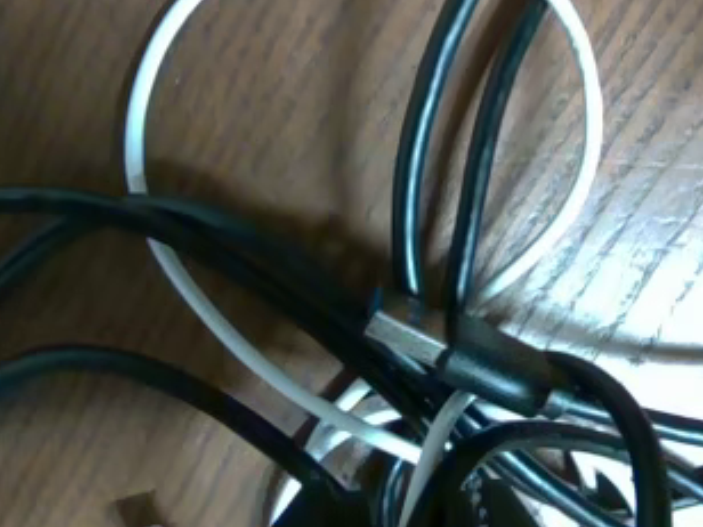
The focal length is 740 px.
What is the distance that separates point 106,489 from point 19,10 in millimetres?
89

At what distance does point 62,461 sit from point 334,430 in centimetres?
5.2

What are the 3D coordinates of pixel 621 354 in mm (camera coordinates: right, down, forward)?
(54, 18, 144)

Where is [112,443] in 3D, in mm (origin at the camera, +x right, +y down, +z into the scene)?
(-45, 34, 145)

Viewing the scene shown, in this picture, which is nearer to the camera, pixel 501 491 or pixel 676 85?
pixel 501 491

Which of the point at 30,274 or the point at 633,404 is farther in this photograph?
the point at 30,274

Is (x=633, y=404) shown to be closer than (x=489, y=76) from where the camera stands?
Yes

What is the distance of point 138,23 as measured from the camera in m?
0.132

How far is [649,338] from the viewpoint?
144mm

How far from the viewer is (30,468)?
0.145 m

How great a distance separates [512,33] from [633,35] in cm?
2.4

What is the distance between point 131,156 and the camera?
0.436 ft

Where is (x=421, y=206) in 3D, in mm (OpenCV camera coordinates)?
(13, -11, 138)

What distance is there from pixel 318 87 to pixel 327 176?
0.053 ft

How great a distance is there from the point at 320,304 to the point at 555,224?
0.154 ft

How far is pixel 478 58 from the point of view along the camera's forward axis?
0.439ft

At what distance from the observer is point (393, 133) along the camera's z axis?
0.136m

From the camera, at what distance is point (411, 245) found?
132 mm

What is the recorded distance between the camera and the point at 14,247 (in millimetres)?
136

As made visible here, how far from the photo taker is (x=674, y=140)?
137mm
